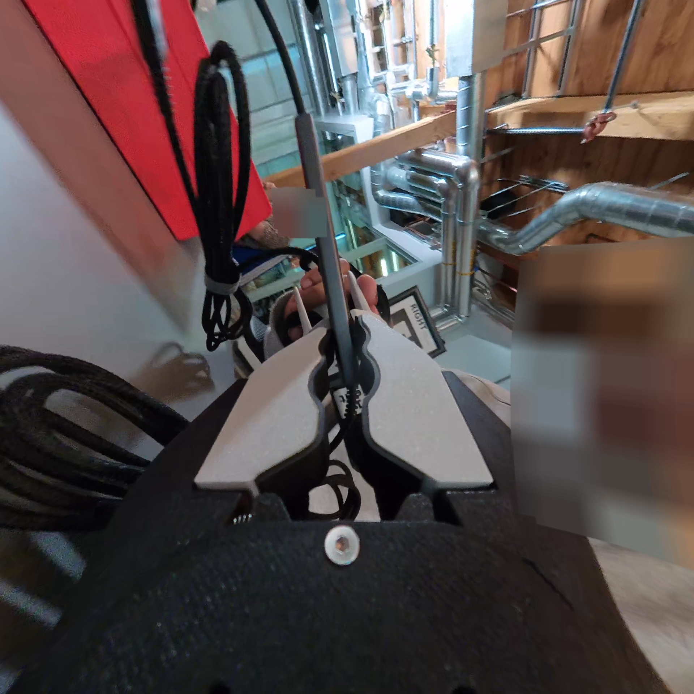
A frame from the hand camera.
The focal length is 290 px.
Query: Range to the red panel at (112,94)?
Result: about 23.0 centimeters
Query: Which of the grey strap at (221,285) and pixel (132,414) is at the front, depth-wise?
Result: pixel (132,414)
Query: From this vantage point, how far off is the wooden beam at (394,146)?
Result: about 267.6 centimeters
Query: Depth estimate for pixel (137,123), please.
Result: about 24.3 centimeters
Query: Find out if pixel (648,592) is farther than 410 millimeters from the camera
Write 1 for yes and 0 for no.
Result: 0
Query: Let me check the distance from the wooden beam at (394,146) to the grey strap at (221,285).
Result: about 314.0 centimeters
